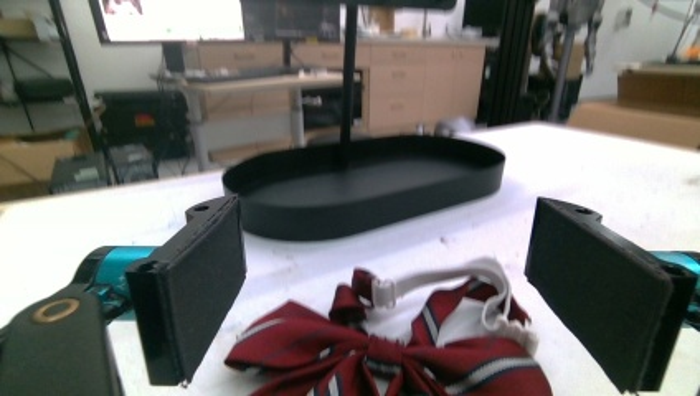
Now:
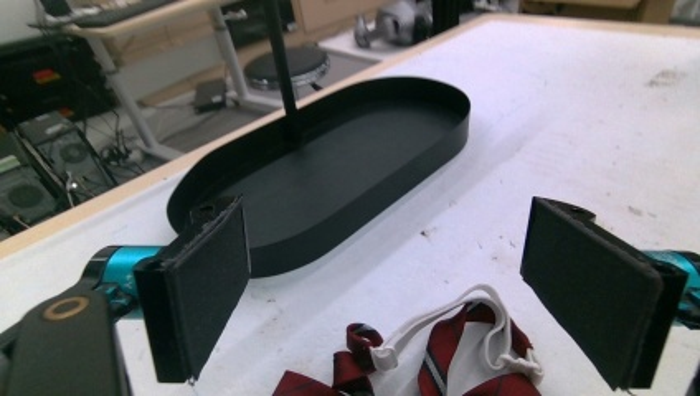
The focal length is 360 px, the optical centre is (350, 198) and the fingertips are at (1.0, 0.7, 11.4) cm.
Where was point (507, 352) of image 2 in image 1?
[504, 316]
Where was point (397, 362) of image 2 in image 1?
[395, 302]
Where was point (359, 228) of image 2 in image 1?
[382, 225]
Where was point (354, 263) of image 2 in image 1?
[371, 247]
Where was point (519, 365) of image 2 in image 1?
[515, 329]
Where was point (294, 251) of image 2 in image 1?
[317, 226]
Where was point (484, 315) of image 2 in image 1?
[487, 295]
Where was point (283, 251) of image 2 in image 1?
[306, 222]
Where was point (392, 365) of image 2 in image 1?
[390, 302]
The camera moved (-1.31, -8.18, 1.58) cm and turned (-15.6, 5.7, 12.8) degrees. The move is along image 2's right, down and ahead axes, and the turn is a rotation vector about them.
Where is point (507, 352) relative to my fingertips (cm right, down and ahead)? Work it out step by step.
Match in image 1: (504, 316)
Lens distortion: small
Without the rotation = (504, 316) rotated by (15.6, -5.7, -12.8) degrees = (469, 182)
Disparity in y = 182 - 352 = -170 px
Pixels from centre = 182 - 198 = -16 px
Depth = (focal length * move down - pixels from centre * move ahead) / disparity = (360 * (-8.18) - (-16) * 1.58) / (-170) = (-2944.8 - (-25.28)) / (-170) = -2919.52 / (-170) = 17.2 cm
Right of the camera = (x - centre x) * depth / focal length = (507 - 350) * 17.2 / 360 = 7.5 cm
Down from the camera = (y - centre y) * depth / focal length = (352 - 198) * 17.2 / 360 = 7.4 cm
Offset = (right, down, depth) - fingertips = (7.5, 7.4, 17.2) - (1.0, 0.7, 11.4) = (6.5, 6.7, 5.8) cm
Is that point where the fingertips would close? no
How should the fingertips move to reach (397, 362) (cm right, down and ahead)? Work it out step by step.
Match in image 1: (395, 302)
Lens distortion: small
Without the rotation = (395, 302) rotated by (15.6, -5.7, -12.8) degrees = (368, 194)
Disparity in y = 194 - 362 = -168 px
Pixels from centre = 194 - 198 = -4 px
Depth = (focal length * move down - pixels from centre * move ahead) / disparity = (360 * (-8.18) - (-4) * 1.58) / (-168) = (-2944.8 - (-6.32)) / (-168) = -2938.48 / (-168) = 17.5 cm
Right of the camera = (x - centre x) * depth / focal length = (397 - 350) * 17.5 / 360 = 2.3 cm
Down from the camera = (y - centre y) * depth / focal length = (362 - 198) * 17.5 / 360 = 8.0 cm
Offset = (right, down, depth) - fingertips = (2.3, 8.0, 17.5) - (1.0, 0.7, 11.4) = (1.3, 7.3, 6.1) cm
Is that point where the fingertips would close? no
